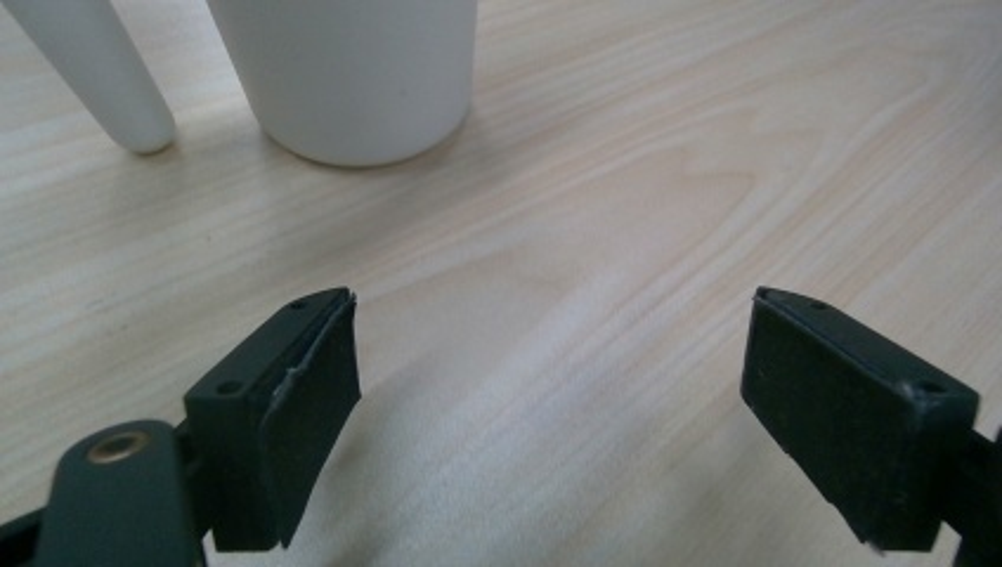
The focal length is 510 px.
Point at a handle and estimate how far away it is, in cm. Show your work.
Position in the image: (102, 72)
Endpoints: (68, 86), (129, 37)
Size in pixels = √((129 - 68)² + (86 - 37)²) = 78 px
Physical size ≈ 2.0 cm
Depth = focal length × physical size / size in pixels = 510 × 2.0 / 78 = 13.1 cm
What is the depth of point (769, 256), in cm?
15.2
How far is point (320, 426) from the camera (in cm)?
7.9
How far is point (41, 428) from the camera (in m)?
0.110
